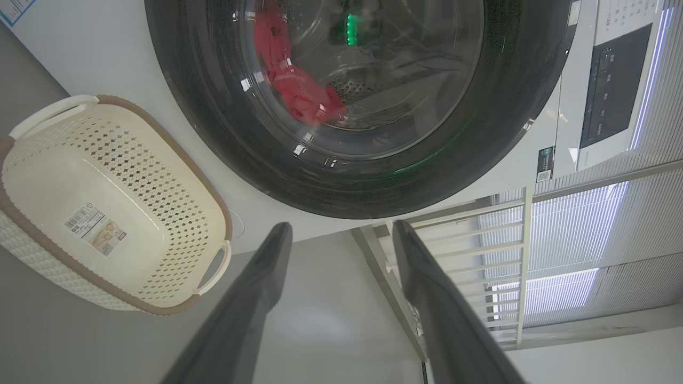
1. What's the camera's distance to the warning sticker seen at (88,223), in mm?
Approximately 396 mm.
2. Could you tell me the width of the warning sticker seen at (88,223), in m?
Approximately 0.05 m.
